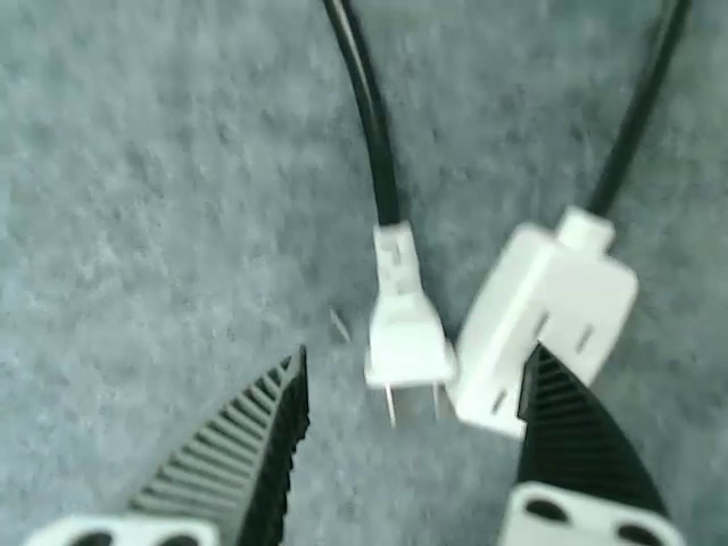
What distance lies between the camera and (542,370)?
11.3cm

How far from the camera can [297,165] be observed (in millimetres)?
125

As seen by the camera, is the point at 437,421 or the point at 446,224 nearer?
the point at 446,224

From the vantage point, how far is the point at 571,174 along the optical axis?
0.421ft

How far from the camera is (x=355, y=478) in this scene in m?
0.158

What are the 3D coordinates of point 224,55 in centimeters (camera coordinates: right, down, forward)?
(-3.1, -4.9, 11.5)

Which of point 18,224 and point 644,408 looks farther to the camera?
point 644,408

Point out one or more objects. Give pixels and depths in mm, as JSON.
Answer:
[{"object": "white outlet socket", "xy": [546, 324], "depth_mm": 123}, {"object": "white two-prong plug", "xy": [406, 342], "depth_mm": 130}]

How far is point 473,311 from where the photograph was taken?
5.47 inches

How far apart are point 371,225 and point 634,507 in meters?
0.082

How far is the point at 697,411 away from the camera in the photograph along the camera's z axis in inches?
6.15

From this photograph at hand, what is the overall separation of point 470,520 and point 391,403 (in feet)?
0.171

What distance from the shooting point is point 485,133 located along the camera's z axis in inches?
4.88

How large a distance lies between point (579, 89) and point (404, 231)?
0.053 metres

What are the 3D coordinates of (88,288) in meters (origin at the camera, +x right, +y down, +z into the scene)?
(-0.071, 0.004, 0.134)

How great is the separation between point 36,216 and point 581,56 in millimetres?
136

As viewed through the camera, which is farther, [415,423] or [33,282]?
[415,423]

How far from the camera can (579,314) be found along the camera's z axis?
122 mm
